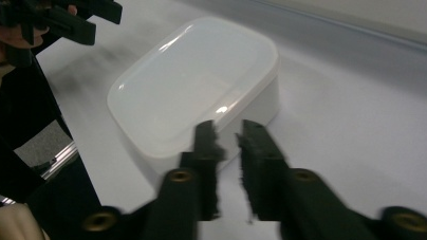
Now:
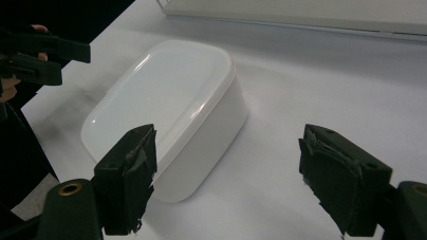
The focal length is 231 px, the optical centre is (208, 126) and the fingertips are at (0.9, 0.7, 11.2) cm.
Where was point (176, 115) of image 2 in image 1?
[212, 100]
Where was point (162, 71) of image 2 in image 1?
[200, 50]
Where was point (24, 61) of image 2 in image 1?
[61, 16]
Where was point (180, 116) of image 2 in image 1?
[216, 102]
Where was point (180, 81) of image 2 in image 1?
[218, 65]
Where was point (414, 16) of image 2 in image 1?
out of view
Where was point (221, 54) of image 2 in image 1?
[268, 45]
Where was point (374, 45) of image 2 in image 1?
[424, 60]
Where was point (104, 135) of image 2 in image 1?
[132, 102]
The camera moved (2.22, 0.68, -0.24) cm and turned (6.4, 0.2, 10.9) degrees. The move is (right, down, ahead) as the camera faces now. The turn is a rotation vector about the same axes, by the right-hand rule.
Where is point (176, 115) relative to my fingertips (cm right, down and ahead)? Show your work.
In image 1: (212, 100)
Lens distortion: small
With the camera's turn undone = (212, 100) rotated by (-6.4, -0.2, -10.9) degrees = (209, 126)
Disparity in x = 209 - 176 = 33 px
Pixels from centre = 209 - 208 = 1 px
Depth = (focal length * move right - pixels from centre * move ahead) / disparity = (231 * 2.22 - 1 * (-0.24)) / 33 = (512.82 - (-0.24)) / 33 = 513.06 / 33 = 15.5 cm
Right of the camera = (x - centre x) * depth / focal length = (176 - 208) * 15.5 / 231 = -2.1 cm
Down from the camera = (y - centre y) * depth / focal length = (115 - 126) * 15.5 / 231 = -0.7 cm
From the fingertips = (right, down, depth) - fingertips = (-2.1, -0.7, 15.5) - (0.9, 0.7, 11.2) = (-3.0, -1.4, 4.3) cm
Between the fingers? no
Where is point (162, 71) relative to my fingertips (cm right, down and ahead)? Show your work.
In image 1: (200, 50)
Lens distortion: small
With the camera's turn undone = (200, 50) rotated by (-6.4, -0.2, -10.9) degrees = (188, 80)
Disparity in x = 188 - 162 = 26 px
Pixels from centre = 188 - 208 = -20 px
Depth = (focal length * move right - pixels from centre * move ahead) / disparity = (231 * 2.22 - (-20) * (-0.24)) / 26 = (512.82 - 4.8) / 26 = 508.02 / 26 = 19.5 cm
Right of the camera = (x - centre x) * depth / focal length = (162 - 208) * 19.5 / 231 = -3.9 cm
Down from the camera = (y - centre y) * depth / focal length = (71 - 126) * 19.5 / 231 = -4.6 cm
From the fingertips = (right, down, depth) - fingertips = (-3.9, -4.6, 19.5) - (0.9, 0.7, 11.2) = (-4.8, -5.3, 8.3) cm
Between the fingers? no
